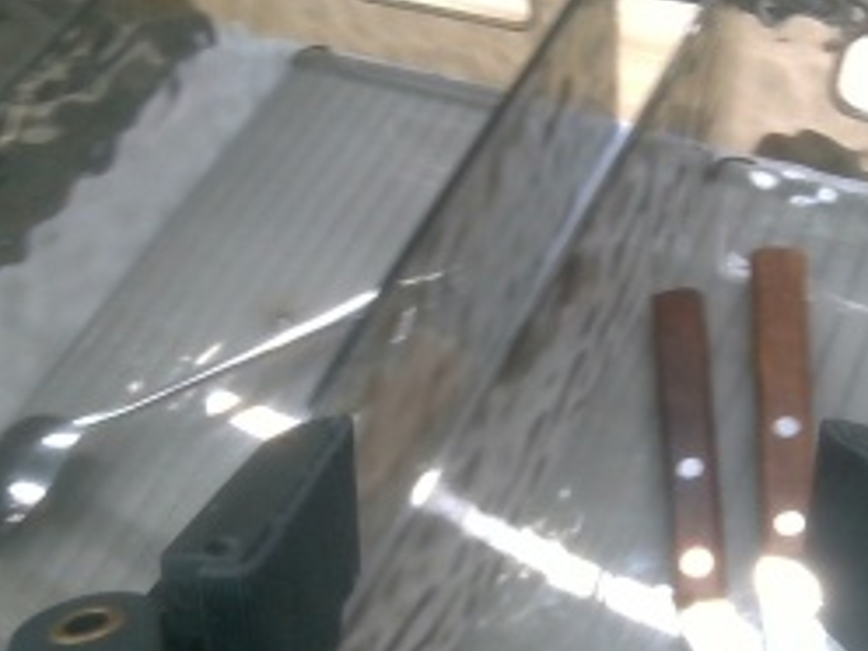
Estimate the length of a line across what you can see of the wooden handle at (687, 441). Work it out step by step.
Real size: about 9.2 cm
Edges: (677, 291), (699, 598)
Apparent size = sqrt((699 - 677)^2 + (598 - 291)^2) = 308 px
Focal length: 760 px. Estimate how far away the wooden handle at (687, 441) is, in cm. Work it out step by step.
Depth = focal length * real size / apparent size = 760 * 9.2 / 308 = 22.7 cm
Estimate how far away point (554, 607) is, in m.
0.211
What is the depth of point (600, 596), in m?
0.211
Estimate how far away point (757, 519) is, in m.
0.215
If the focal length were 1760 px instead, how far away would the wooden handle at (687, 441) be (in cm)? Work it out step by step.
Depth = focal length * real size / apparent size = 1760 * 9.2 / 308 = 52.6 cm
